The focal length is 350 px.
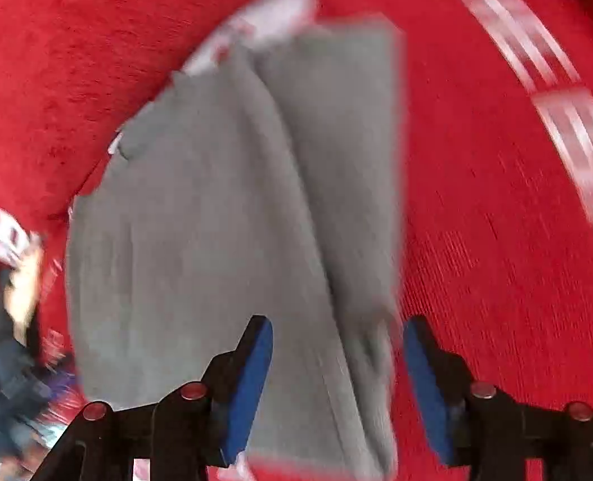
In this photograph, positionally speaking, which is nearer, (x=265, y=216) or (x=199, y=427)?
(x=199, y=427)

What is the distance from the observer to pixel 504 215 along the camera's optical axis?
0.131 m

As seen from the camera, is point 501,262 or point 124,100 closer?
point 501,262

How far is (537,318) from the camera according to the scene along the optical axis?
12.0cm

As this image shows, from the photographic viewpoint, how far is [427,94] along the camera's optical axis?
15.8cm

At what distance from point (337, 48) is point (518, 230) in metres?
0.142

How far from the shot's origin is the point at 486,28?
14.2cm

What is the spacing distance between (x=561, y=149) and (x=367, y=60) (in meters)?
0.112

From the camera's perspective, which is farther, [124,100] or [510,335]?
[124,100]

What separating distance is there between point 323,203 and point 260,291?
63 mm

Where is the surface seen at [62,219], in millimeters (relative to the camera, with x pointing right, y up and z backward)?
(-482, 39, -588)

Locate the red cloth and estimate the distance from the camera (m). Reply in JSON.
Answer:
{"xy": [542, 248], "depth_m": 0.120}

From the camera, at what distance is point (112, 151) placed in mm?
399

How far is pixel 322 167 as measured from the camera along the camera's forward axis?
0.583 feet

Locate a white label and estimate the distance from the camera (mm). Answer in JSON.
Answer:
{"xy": [283, 12], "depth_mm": 225}

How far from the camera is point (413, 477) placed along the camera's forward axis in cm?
15.1

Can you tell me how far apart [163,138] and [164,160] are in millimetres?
24

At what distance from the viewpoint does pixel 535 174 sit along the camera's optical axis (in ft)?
0.407

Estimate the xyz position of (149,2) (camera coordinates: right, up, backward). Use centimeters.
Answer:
(-11.2, 16.8, -18.8)
